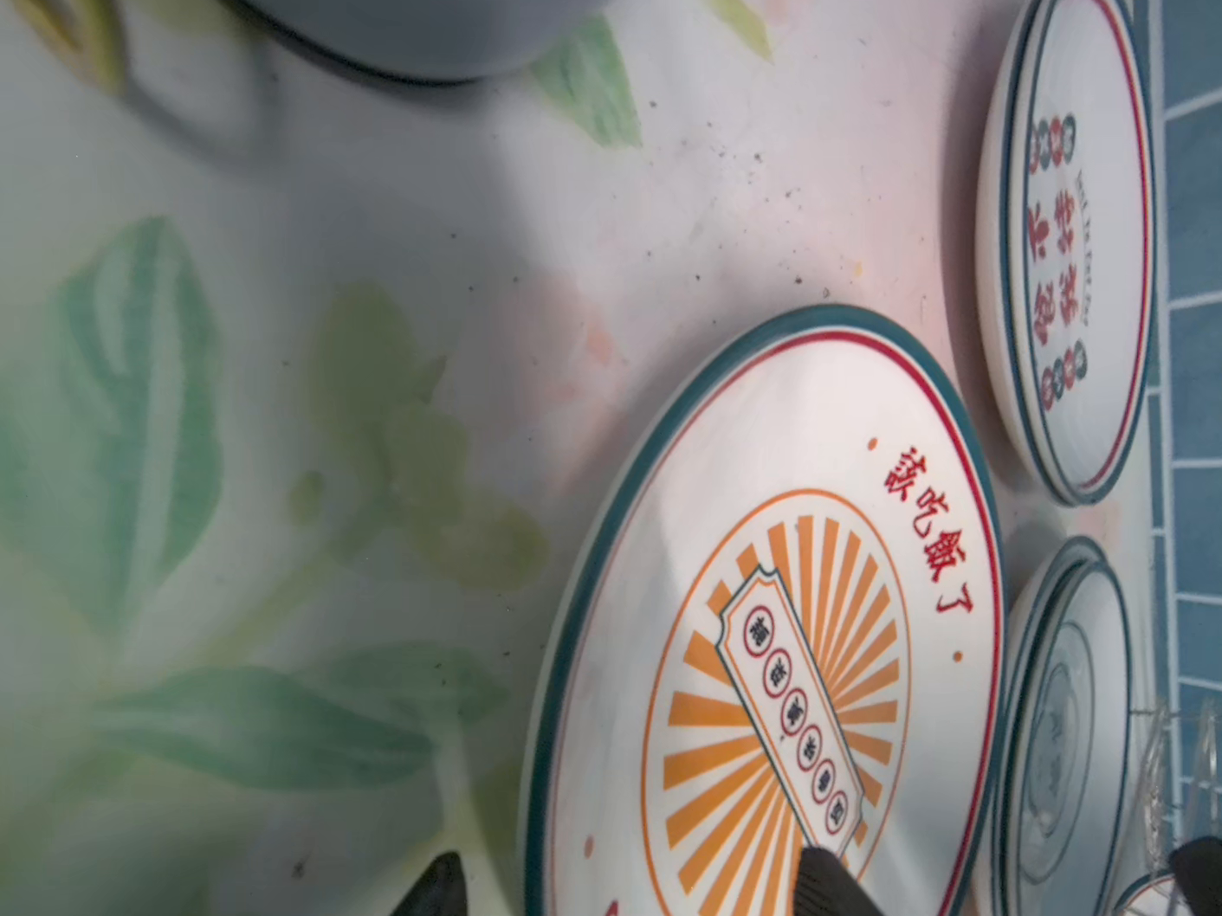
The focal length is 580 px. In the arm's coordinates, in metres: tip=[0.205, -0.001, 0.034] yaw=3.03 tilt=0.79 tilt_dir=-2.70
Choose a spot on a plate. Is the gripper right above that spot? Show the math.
Plate: at (781, 611)
Where the gripper would land: (573, 838)
Offset right in the image ~ 0.076 m
Offset up in the image ~ 0.027 m
Image right, in the arm's axes = (cos(yaw), sin(yaw)) = (cos(3.03), sin(3.03)) = (-0.994, 0.111)
Image up, in the arm's axes = (-sin(yaw), cos(yaw)) = (-0.111, -0.994)
Move = offset right * image right + offset up * image up = 0.076 * (-0.994, 0.111) + 0.027 * (-0.111, -0.994) = (-0.079, -0.018) m
Goal = tip + move = (0.205, -0.001) + (-0.079, -0.018) = (0.126, -0.019) m
Length of the move = sqrt((-0.079)**2 + (-0.018)**2) = 0.081 m
Lined up (within 0.02 m)? 0.081 >= 0.02, so no
